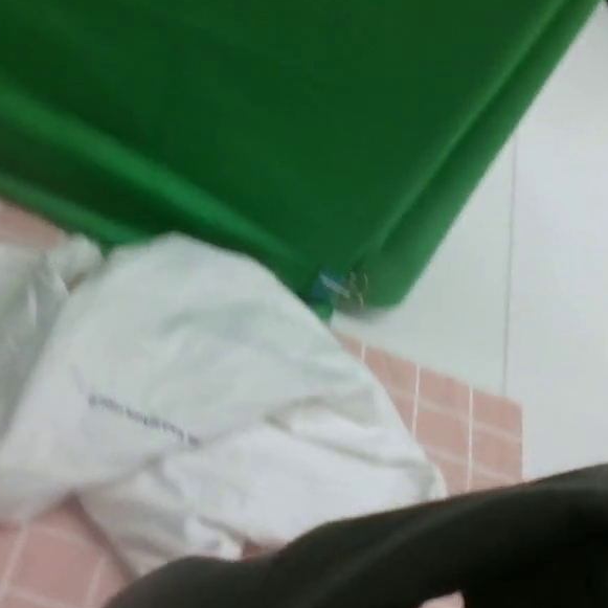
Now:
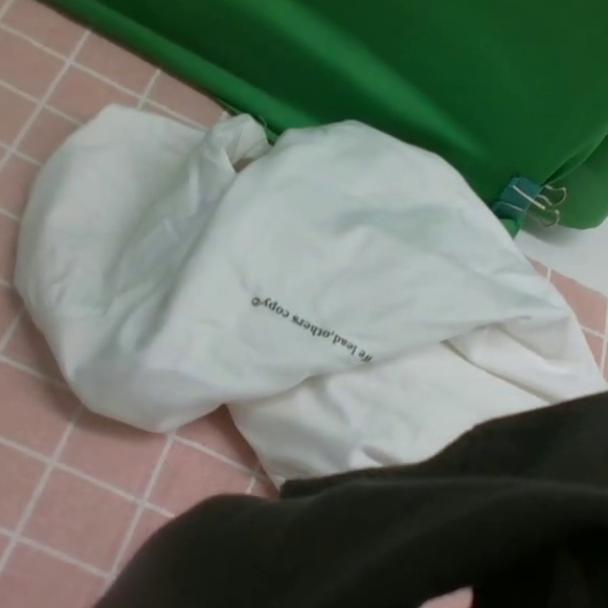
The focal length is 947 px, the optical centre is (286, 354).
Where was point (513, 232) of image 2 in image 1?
[325, 316]
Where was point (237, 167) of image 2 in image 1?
[70, 287]
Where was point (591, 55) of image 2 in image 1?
[361, 169]
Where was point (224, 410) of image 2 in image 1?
[74, 498]
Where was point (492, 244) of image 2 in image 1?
[304, 330]
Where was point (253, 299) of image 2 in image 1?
[90, 399]
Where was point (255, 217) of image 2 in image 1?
[86, 326]
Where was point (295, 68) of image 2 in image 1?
[119, 192]
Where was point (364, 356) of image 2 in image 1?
[192, 439]
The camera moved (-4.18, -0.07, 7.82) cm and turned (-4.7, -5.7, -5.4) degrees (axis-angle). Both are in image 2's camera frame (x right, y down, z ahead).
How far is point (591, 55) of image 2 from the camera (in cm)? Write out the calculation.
In image 1: (361, 169)
Lens distortion: small
Without the rotation = (361, 169) rotated by (4.7, 5.7, 5.4) degrees = (481, 96)
Parallax in x = 481 − 591 = -110 px
Pixels from centre = 481 − 286 = 195 px
Depth = (focal length × move right − pixels from centre × move ahead) ÷ parallax = (947 × (-4.18) − 195 × 7.82) ÷ (-110) = (-3958.46 − 1524.9) ÷ (-110) = -5483.36 ÷ (-110) = 49.8 cm
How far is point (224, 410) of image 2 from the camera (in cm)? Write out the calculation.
In image 1: (74, 498)
Lens distortion: small
Without the rotation = (74, 498) rotated by (4.7, 5.7, 5.4) degrees = (164, 402)
Parallax in x = 164 − 224 = -60 px
Pixels from centre = 164 − 286 = -122 px
Depth = (focal length × move right − pixels from centre × move ahead) ÷ parallax = (947 × (-4.18) − (-122) × 7.82) ÷ (-60) = (-3958.46 − (-954.04)) ÷ (-60) = -3004.42 ÷ (-60) = 50.1 cm
